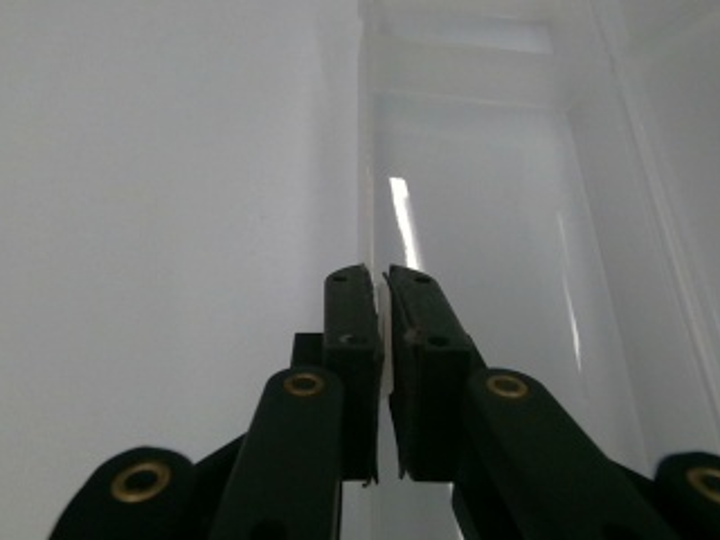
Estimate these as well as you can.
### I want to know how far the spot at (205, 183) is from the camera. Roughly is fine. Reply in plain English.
15 cm, roughly.

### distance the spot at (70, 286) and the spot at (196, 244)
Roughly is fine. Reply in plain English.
They're about 4 cm apart.

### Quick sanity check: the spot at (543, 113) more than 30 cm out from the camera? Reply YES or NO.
NO

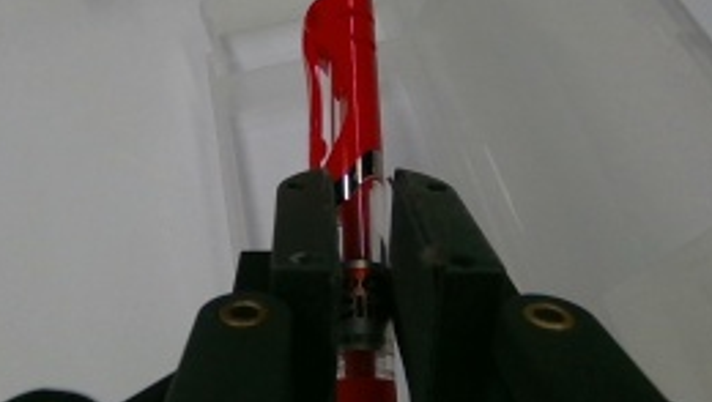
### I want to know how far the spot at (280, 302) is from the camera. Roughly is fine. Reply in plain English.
7 cm, roughly.

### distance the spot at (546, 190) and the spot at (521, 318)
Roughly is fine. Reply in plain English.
They're about 13 cm apart.

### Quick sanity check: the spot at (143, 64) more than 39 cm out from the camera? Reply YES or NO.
NO

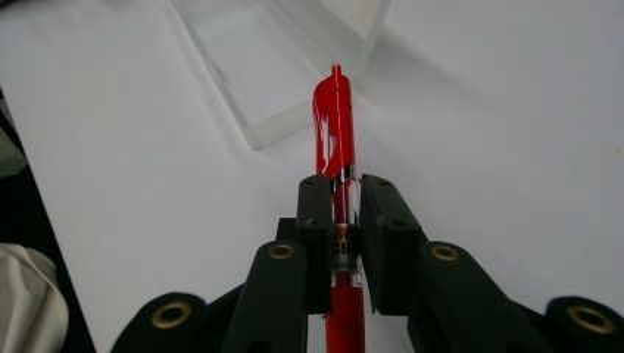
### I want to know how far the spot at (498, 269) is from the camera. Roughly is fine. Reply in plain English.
14 cm, roughly.

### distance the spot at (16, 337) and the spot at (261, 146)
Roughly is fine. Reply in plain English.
They're about 23 cm apart.

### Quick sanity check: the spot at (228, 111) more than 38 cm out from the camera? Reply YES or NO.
NO

